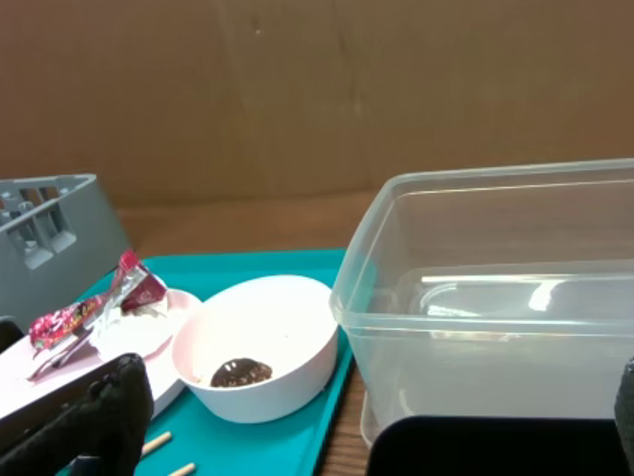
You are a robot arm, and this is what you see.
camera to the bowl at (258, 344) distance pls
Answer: The camera is 37.9cm from the bowl.
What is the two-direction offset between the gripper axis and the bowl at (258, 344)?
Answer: It's 9.7cm to the left and 18.6cm down.
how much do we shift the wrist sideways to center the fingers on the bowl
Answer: Should be 9.7cm to the left.
